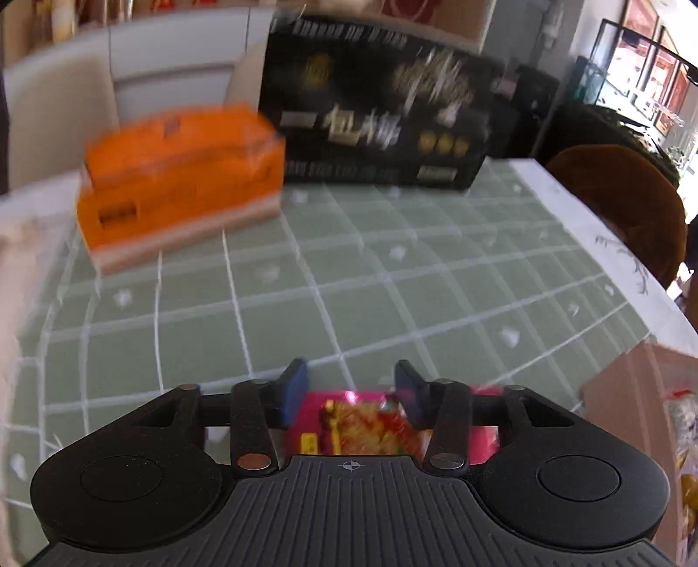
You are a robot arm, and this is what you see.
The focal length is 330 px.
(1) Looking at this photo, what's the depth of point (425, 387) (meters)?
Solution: 0.103 meters
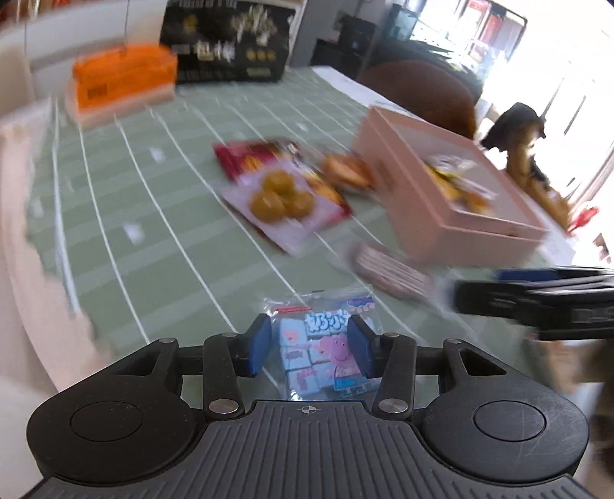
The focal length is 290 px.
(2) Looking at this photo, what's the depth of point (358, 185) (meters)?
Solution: 0.279 meters
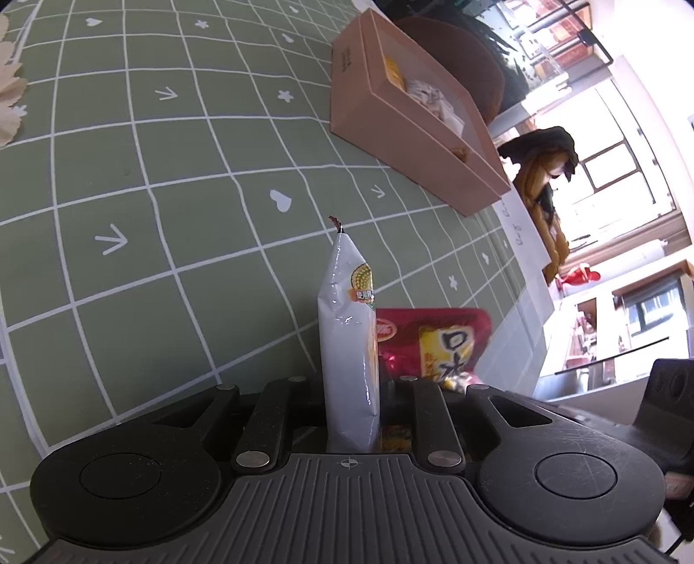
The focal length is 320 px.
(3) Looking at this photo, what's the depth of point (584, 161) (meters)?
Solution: 3.301 meters
